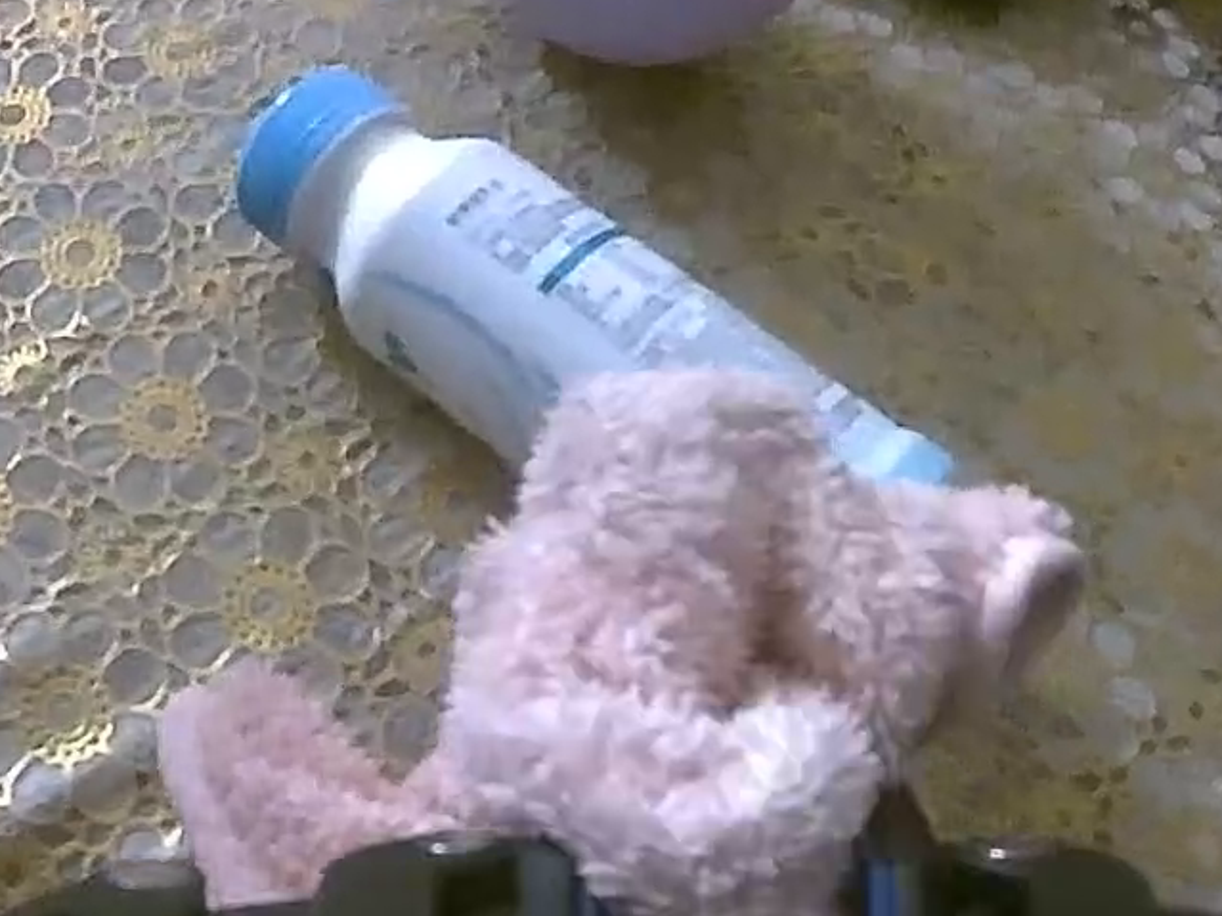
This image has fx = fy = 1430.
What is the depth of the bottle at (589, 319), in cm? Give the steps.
Real size ~ 4.9 cm
Opposite edges: (498, 453), (642, 244)
Size in the image = sqrt((642 - 498)**2 + (453 - 244)**2) = 254 px
Distance from the camera = focal length * real size / size in the image = 1430 * 4.9 / 254 = 27.6 cm
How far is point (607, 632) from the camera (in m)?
0.123
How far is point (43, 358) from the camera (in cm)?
27.8
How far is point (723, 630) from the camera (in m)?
0.126
